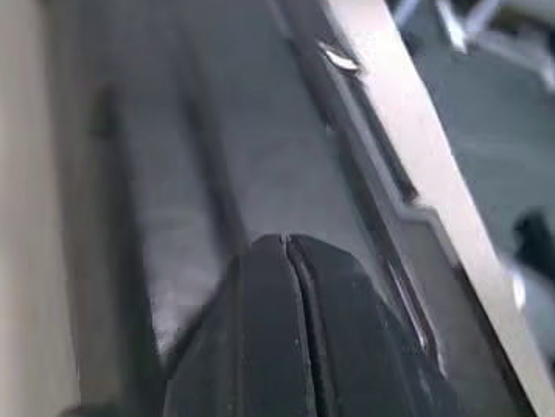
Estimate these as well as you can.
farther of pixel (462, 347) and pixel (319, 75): pixel (319, 75)
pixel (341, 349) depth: 66 millimetres
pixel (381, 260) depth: 121 millimetres
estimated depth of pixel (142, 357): 87 millimetres
